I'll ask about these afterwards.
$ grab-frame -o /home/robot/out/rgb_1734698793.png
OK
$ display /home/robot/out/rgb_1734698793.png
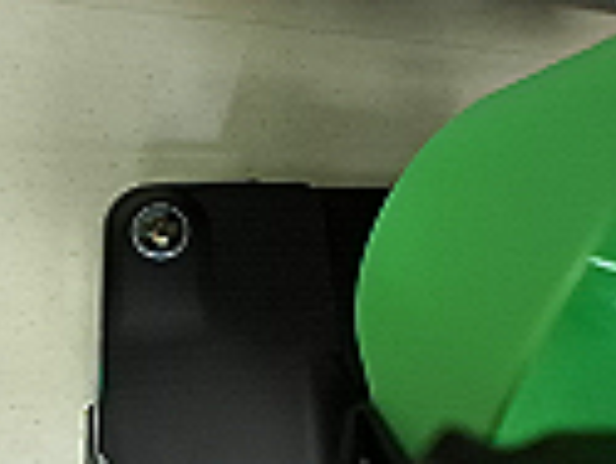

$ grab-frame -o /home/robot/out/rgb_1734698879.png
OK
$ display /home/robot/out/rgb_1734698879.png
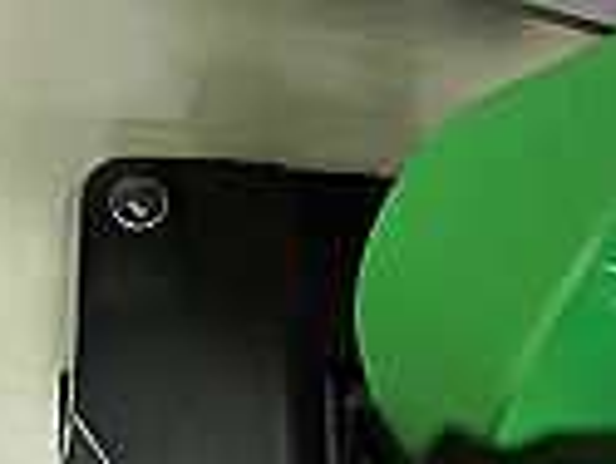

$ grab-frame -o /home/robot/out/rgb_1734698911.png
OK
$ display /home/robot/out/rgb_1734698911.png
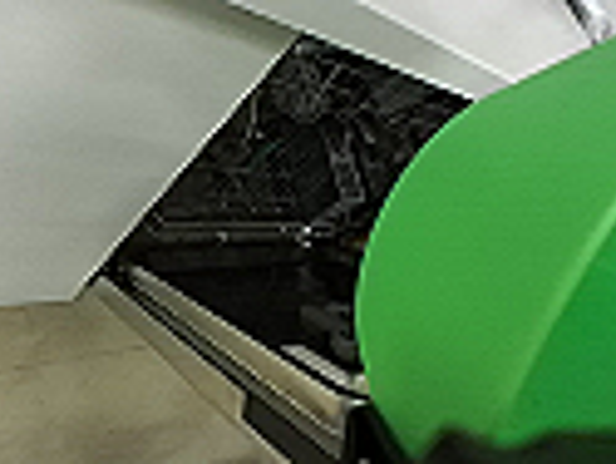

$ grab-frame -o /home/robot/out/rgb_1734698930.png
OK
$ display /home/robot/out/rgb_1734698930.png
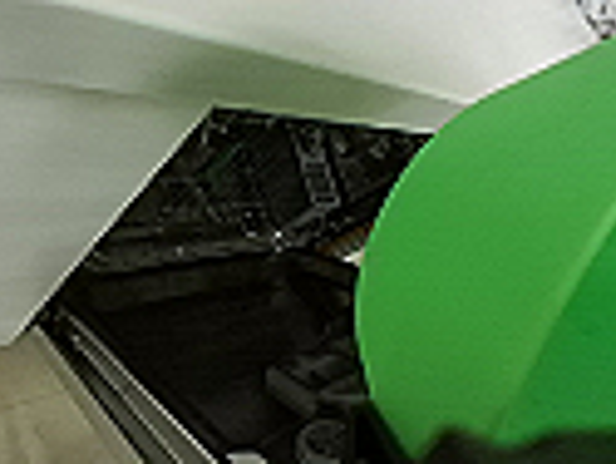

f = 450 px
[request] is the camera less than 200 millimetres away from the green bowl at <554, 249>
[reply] yes
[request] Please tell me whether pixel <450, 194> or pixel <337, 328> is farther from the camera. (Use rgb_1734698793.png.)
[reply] pixel <337, 328>
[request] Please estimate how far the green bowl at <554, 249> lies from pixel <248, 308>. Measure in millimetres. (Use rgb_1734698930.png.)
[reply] around 700 millimetres
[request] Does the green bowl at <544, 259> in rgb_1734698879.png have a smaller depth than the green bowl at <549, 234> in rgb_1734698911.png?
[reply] no
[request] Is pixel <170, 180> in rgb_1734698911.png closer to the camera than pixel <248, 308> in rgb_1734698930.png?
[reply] yes
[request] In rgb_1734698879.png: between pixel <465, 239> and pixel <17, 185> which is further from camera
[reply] pixel <17, 185>
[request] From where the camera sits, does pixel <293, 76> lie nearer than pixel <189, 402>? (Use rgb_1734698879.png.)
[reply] no
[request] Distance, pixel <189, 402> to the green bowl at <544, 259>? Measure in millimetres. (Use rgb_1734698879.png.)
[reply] around 398 millimetres
